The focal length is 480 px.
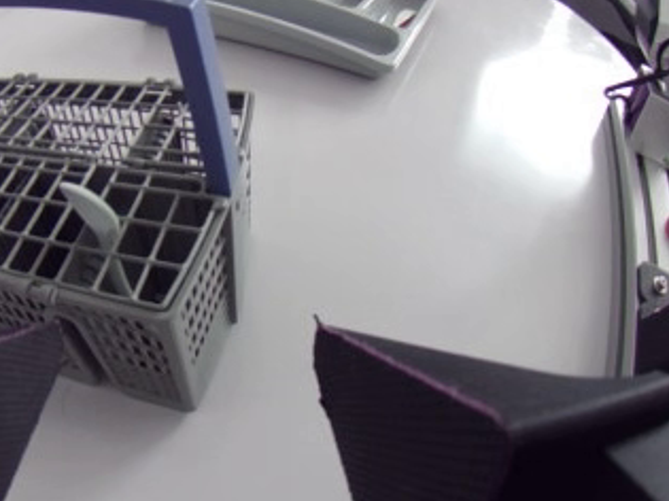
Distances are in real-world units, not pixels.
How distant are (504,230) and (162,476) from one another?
0.31m

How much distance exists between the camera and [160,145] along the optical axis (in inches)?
8.82

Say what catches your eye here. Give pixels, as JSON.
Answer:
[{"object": "basket", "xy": [62, 213]}]

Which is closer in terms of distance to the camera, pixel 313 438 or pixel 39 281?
pixel 39 281

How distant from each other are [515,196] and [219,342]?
0.28 metres

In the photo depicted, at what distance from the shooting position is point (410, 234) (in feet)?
1.20

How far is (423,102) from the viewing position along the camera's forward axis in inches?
18.83

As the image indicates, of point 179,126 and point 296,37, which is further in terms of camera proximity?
point 296,37

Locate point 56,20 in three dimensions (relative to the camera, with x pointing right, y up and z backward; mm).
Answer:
(-388, 337, -552)

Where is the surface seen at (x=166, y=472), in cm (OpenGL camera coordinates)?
(-8.5, -12.5, -23.5)

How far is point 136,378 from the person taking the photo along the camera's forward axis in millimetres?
225

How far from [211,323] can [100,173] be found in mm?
92

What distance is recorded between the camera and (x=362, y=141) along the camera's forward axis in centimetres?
42.7

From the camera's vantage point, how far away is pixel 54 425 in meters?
0.24

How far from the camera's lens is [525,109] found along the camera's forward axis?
19.65 inches

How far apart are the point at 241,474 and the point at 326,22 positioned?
485 mm

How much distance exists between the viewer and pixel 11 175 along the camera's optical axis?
193mm

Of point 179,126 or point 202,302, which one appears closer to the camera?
point 202,302
